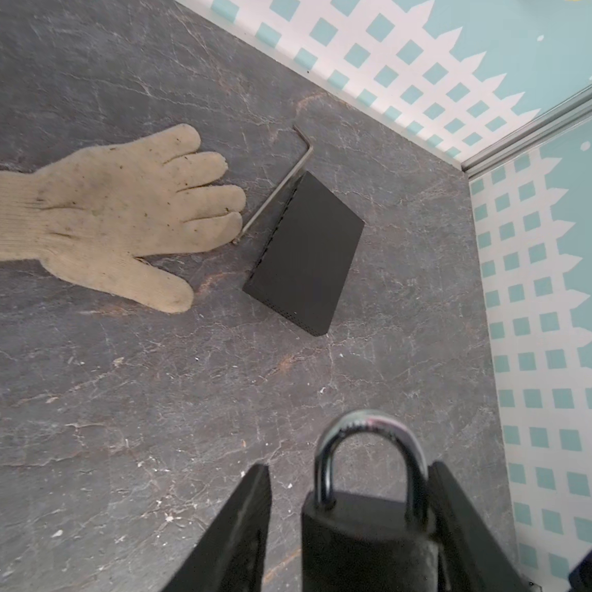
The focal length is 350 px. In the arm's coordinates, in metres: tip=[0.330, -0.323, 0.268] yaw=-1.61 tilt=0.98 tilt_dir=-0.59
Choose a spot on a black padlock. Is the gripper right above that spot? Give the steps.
Black padlock: at (368, 545)
Going straight down, the gripper lands at: (341, 487)
Error right in the image ≈ -0.007 m (as if seen from straight overhead; perspective puts the point's pixel right of the landing spot)
Error up in the image ≈ -0.007 m
Image right, in the arm's axes = (cos(yaw), sin(yaw)) = (cos(-1.61), sin(-1.61)) = (-0.039, -0.999)
Image up, in the arm's axes = (-sin(yaw), cos(yaw)) = (0.999, -0.039)
Move = error right * image right + error up * image up = -0.007 * (-0.039, -0.999) + (-0.007) * (0.999, -0.039) = (-0.007, 0.007) m
New position = tip + move = (0.330, -0.323) + (-0.007, 0.007) = (0.323, -0.316) m
Length of the move = sqrt((-0.007)^2 + 0.007^2) = 0.010 m
Lined up (within 0.02 m)? 0.010 < 0.02, so yes
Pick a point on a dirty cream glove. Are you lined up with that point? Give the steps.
Dirty cream glove: at (100, 213)
Going straight down, the gripper lands at: (341, 487)
Error right in the image ≈ -0.064 m
Error up in the image ≈ 0.167 m
Image right, in the arm's axes = (cos(yaw), sin(yaw)) = (cos(-1.61), sin(-1.61)) = (-0.039, -0.999)
Image up, in the arm's axes = (-sin(yaw), cos(yaw)) = (0.999, -0.039)
Move = error right * image right + error up * image up = -0.064 * (-0.039, -0.999) + 0.167 * (0.999, -0.039) = (0.169, 0.057) m
New position = tip + move = (0.330, -0.323) + (0.169, 0.057) = (0.499, -0.266) m
Length of the move = sqrt(0.169^2 + 0.057^2) = 0.178 m
Lined up (within 0.02 m)? 0.178 >= 0.02, so no
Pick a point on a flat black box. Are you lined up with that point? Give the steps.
Flat black box: at (306, 257)
Going straight down, the gripper lands at: (341, 487)
Error right in the image ≈ 0.128 m (as if seen from straight overhead; perspective puts the point's pixel left of the landing spot)
Error up in the image ≈ 0.172 m
Image right, in the arm's axes = (cos(yaw), sin(yaw)) = (cos(-1.61), sin(-1.61)) = (-0.039, -0.999)
Image up, in the arm's axes = (-sin(yaw), cos(yaw)) = (0.999, -0.039)
Move = error right * image right + error up * image up = 0.128 * (-0.039, -0.999) + 0.172 * (0.999, -0.039) = (0.167, -0.135) m
New position = tip + move = (0.330, -0.323) + (0.167, -0.135) = (0.497, -0.458) m
Length of the move = sqrt(0.167^2 + (-0.135)^2) = 0.215 m
Lined up (within 0.02 m)? 0.215 >= 0.02, so no
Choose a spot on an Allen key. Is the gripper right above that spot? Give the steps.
Allen key: at (276, 191)
Going straight down, the gripper lands at: (341, 487)
Error right in the image ≈ 0.095 m (as if seen from straight overhead; perspective puts the point's pixel left of the landing spot)
Error up in the image ≈ 0.248 m
Image right, in the arm's axes = (cos(yaw), sin(yaw)) = (cos(-1.61), sin(-1.61)) = (-0.039, -0.999)
Image up, in the arm's axes = (-sin(yaw), cos(yaw)) = (0.999, -0.039)
Move = error right * image right + error up * image up = 0.095 * (-0.039, -0.999) + 0.248 * (0.999, -0.039) = (0.244, -0.105) m
New position = tip + move = (0.330, -0.323) + (0.244, -0.105) = (0.574, -0.428) m
Length of the move = sqrt(0.244^2 + (-0.105)^2) = 0.266 m
Lined up (within 0.02 m)? 0.266 >= 0.02, so no
